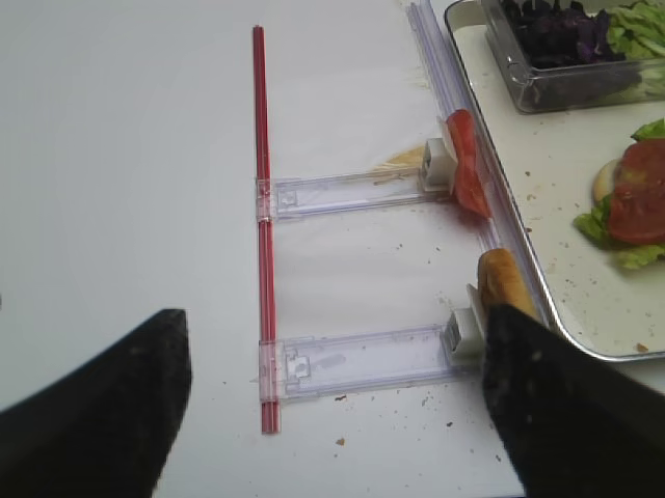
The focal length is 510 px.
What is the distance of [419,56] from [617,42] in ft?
0.58

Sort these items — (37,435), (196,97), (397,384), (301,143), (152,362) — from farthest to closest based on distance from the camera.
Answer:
(196,97), (301,143), (397,384), (152,362), (37,435)

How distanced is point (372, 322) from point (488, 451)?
0.340 feet

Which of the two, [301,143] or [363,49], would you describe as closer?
[301,143]

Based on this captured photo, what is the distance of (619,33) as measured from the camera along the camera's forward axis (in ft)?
1.54

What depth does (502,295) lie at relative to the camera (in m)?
0.27

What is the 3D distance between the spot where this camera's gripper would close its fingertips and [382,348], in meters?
0.23

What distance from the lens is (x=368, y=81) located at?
1.576ft

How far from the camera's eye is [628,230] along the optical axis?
1.142 ft

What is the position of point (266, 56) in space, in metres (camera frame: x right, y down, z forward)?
(-0.067, -0.167, 0.506)

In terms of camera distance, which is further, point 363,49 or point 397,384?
point 363,49

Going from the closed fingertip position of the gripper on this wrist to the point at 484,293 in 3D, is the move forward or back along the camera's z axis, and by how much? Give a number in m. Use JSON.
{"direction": "forward", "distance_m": 0.175}

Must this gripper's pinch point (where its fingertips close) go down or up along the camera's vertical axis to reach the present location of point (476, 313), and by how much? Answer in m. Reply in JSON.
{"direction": "down", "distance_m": 0.023}

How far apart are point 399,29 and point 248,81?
16.3 centimetres

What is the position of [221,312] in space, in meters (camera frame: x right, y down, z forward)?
(-0.078, 0.062, 0.356)

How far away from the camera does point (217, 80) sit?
489mm

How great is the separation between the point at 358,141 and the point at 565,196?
17.1cm

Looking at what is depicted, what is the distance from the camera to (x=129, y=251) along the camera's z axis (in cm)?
38.8

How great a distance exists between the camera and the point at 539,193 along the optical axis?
39.8 centimetres

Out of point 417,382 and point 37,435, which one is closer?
point 37,435

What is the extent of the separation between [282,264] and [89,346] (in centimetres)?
14.1

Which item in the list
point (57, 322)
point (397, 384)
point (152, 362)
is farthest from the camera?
point (57, 322)

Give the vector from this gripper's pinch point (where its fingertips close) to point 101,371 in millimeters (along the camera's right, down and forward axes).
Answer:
(-40, -3, -34)

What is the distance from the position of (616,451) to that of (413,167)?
1.188 feet

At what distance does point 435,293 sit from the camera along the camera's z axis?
14.03 inches

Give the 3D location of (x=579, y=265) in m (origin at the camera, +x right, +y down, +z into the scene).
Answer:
(0.173, 0.029, 0.362)

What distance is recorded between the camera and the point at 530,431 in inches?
3.78
